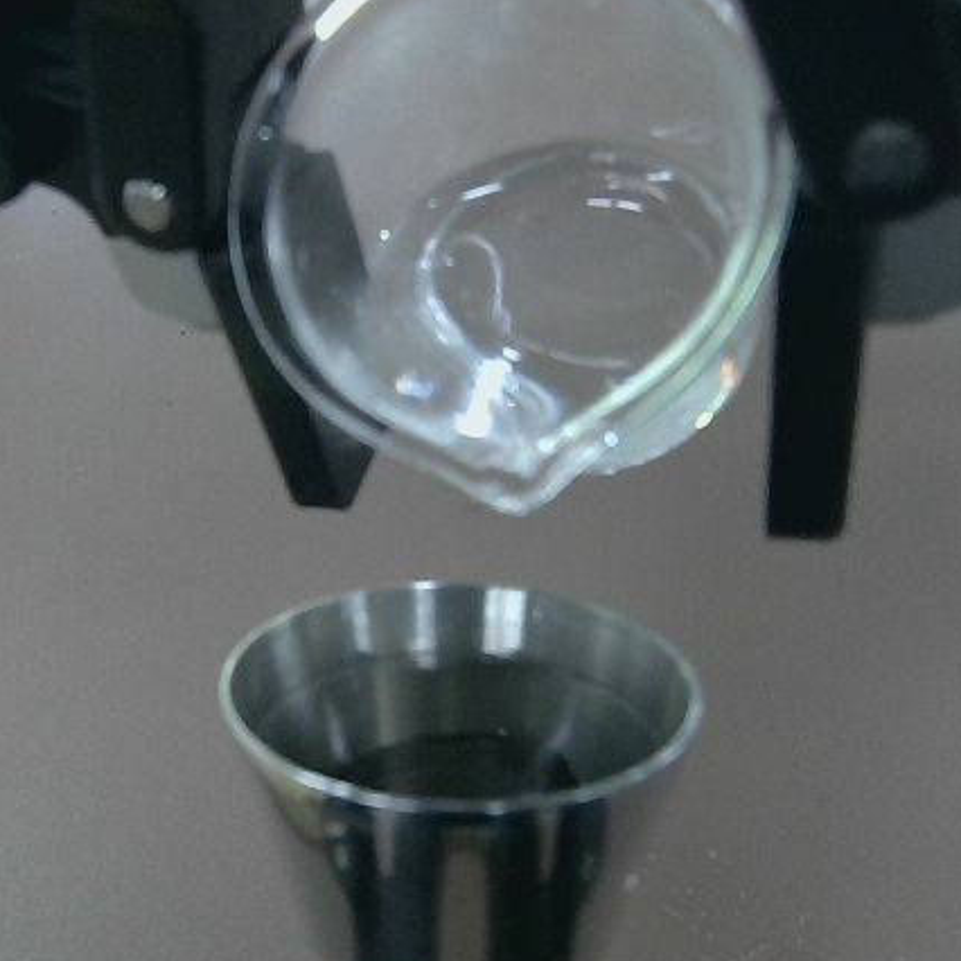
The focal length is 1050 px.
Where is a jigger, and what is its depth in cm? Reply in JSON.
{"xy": [461, 750], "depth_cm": 12.1}
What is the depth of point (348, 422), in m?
0.118
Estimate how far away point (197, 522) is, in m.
0.419
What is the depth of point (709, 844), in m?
0.299
